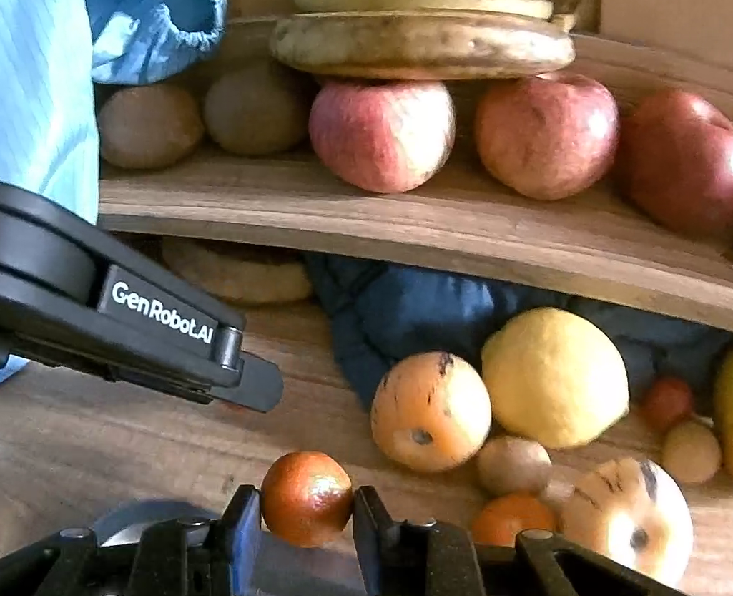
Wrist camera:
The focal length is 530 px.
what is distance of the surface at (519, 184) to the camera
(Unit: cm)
22.6 cm
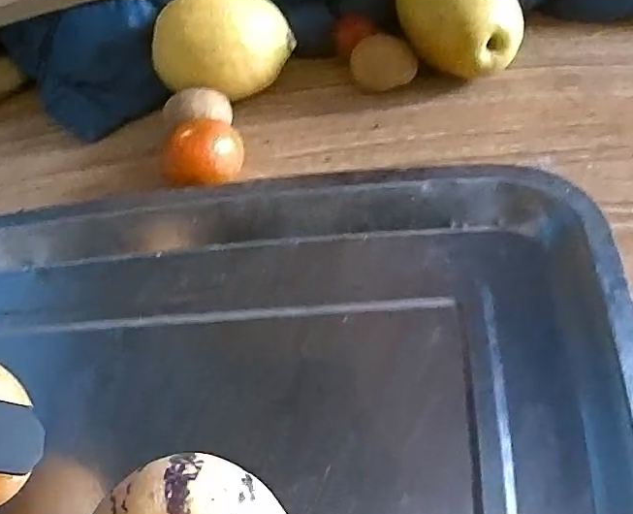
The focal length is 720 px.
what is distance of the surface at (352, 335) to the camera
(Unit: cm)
22.9 cm
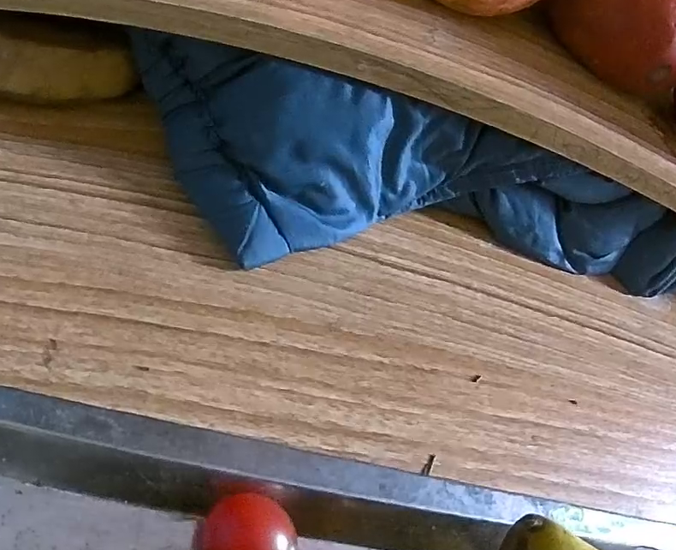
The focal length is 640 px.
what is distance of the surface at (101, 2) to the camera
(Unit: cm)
17.7 cm
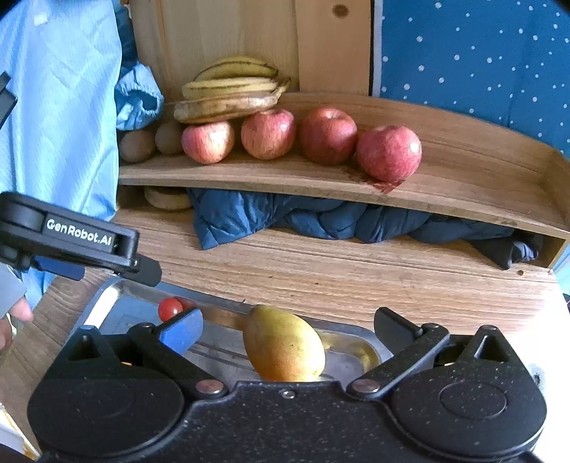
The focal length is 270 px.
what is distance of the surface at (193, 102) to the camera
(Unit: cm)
25.4 cm
